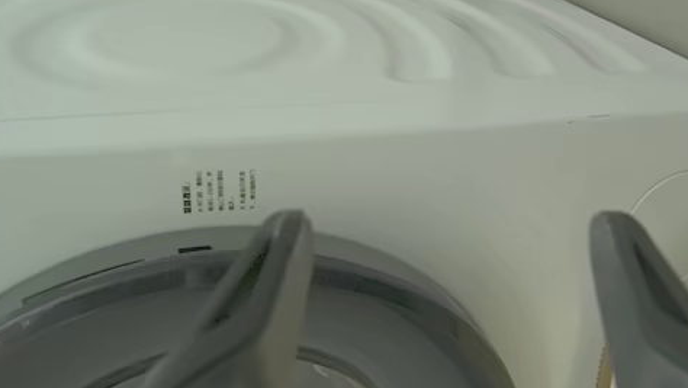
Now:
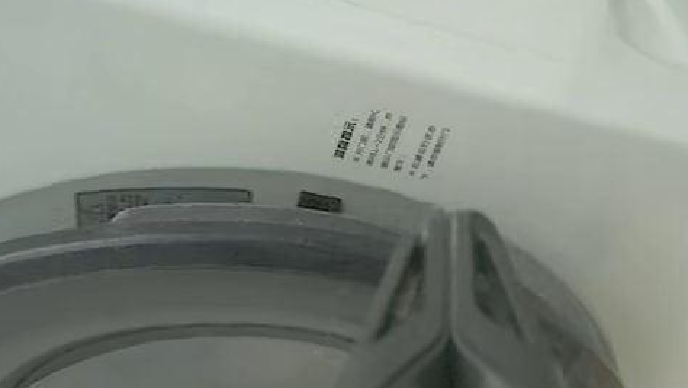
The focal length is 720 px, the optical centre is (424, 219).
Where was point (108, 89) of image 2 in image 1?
[21, 215]
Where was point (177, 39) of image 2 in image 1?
[56, 167]
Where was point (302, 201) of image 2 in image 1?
[179, 253]
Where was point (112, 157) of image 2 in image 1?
[39, 263]
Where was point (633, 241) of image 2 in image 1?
[427, 208]
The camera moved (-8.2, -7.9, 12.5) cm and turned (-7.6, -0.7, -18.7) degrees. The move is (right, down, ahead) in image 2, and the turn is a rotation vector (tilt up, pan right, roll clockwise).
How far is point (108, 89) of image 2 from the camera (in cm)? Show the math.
In image 1: (21, 215)
Lens distortion: small
Corrected for the turn = (21, 215) rotated by (7.6, 0.7, 18.7) degrees = (62, -9)
Parallax in y = -9 - 89 = -98 px
Pixels from centre = -9 - 219 = -228 px
Depth = (focal length * move down - pixels from centre * move ahead) / parallax = (720 * (-7.9) - (-228) * 12.5) / (-98) = (-5688 - (-2850)) / (-98) = -2838 / (-98) = 29.0 cm
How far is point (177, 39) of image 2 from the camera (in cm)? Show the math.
In image 1: (56, 167)
Lens distortion: small
Corrected for the turn = (56, 167) rotated by (7.6, 0.7, 18.7) degrees = (109, -46)
Parallax in y = -46 - 39 = -85 px
Pixels from centre = -46 - 219 = -265 px
Depth = (focal length * move down - pixels from centre * move ahead) / parallax = (720 * (-7.9) - (-265) * 12.5) / (-85) = (-5688 - (-3312.5)) / (-85) = -2375.5 / (-85) = 27.9 cm
